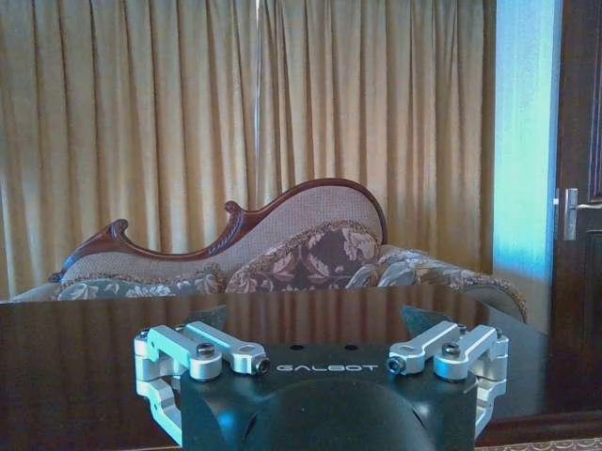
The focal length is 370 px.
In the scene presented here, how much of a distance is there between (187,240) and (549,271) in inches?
79.27

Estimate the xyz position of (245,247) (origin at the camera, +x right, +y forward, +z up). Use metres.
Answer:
(-0.260, 1.874, -0.099)

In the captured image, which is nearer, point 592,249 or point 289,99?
point 592,249

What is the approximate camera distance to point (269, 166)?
7.822 feet

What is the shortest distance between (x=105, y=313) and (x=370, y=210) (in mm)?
1499

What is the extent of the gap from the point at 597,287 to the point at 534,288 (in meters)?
0.247

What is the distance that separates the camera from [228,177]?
2375mm

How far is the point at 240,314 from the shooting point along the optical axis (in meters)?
0.617

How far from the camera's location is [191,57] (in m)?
2.300

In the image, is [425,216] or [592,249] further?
[425,216]

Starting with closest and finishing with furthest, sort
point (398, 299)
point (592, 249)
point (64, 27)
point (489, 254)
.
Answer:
point (398, 299), point (592, 249), point (64, 27), point (489, 254)

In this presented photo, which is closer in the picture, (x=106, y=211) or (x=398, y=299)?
(x=398, y=299)

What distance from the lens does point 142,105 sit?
2289 millimetres

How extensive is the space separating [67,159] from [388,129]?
2066 mm

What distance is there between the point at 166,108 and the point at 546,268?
229.2 cm

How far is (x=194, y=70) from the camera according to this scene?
2.309m

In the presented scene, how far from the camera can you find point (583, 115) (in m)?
1.608

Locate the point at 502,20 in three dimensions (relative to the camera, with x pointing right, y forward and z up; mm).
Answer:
(1159, 2046, 1170)

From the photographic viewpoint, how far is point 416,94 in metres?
2.513

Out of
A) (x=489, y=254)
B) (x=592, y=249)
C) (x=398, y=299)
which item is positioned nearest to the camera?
(x=398, y=299)

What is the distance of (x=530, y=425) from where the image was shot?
0.329 meters

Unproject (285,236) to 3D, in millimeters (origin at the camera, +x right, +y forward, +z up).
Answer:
(-54, 1838, -41)

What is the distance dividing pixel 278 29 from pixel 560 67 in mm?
1593
